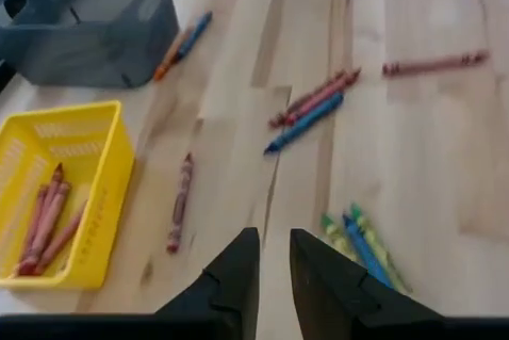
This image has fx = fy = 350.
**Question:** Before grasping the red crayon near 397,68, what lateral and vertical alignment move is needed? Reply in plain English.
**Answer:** The offset is 0.133 meters right and 0.047 meters up.

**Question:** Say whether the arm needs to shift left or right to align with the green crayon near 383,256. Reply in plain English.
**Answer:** I'm going with right.

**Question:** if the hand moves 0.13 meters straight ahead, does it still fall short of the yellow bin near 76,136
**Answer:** yep

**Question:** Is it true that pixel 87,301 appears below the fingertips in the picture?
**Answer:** Yep.

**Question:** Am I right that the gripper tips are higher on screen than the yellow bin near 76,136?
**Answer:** Nope.

